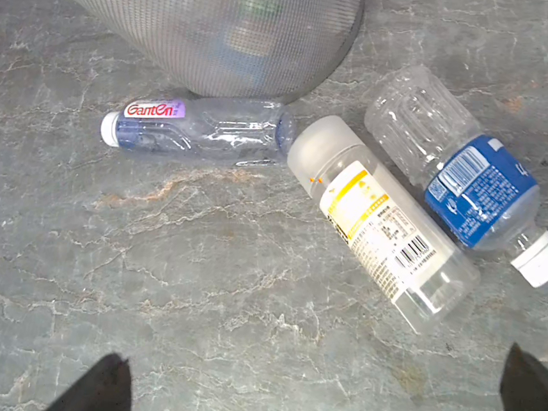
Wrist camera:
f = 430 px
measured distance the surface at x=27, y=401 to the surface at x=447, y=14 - 49.6 cm
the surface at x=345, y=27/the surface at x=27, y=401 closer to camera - The surface at x=345, y=27
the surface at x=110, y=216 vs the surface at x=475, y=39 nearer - The surface at x=475, y=39
